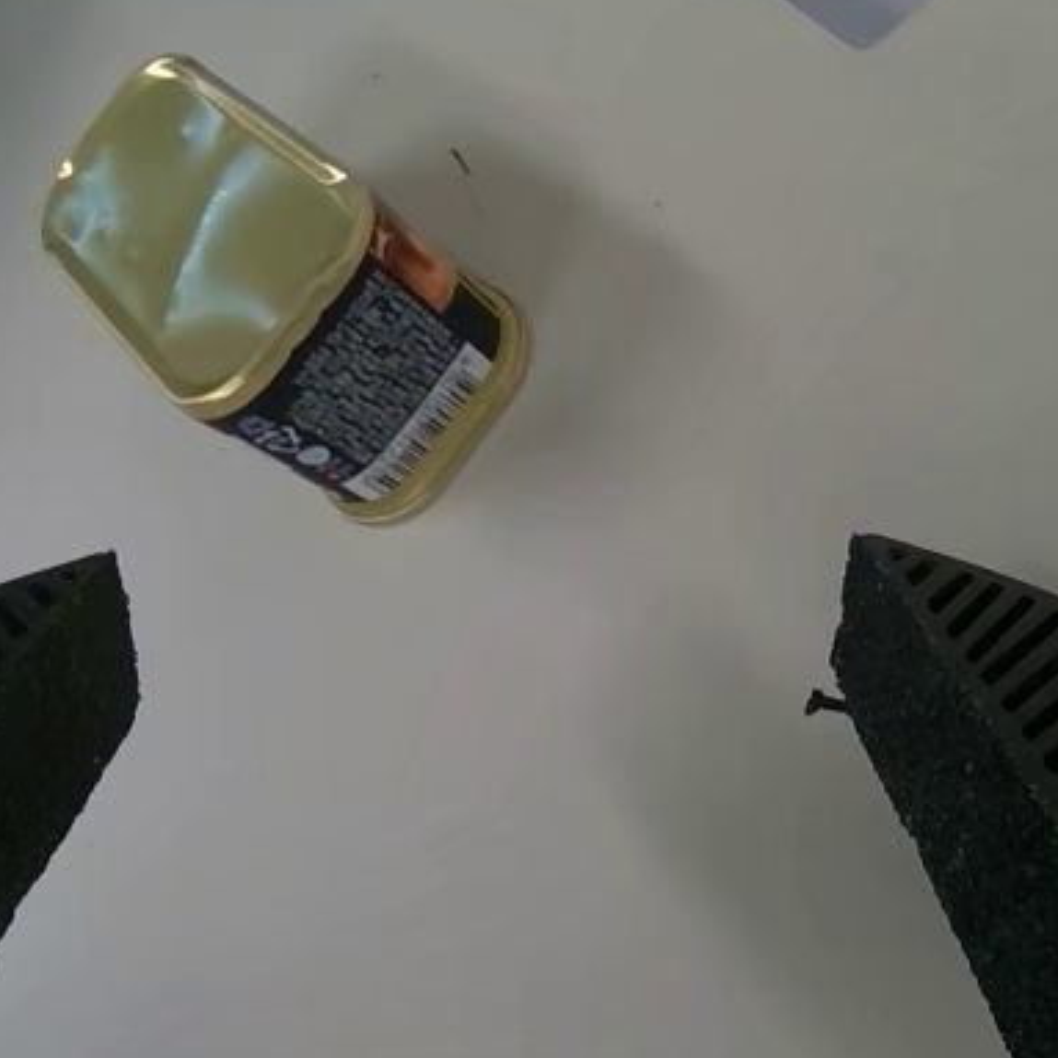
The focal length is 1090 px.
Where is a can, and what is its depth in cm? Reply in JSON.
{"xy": [285, 308], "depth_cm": 18.1}
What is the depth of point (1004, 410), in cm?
16.1
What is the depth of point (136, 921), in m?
0.223
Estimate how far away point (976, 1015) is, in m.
0.139
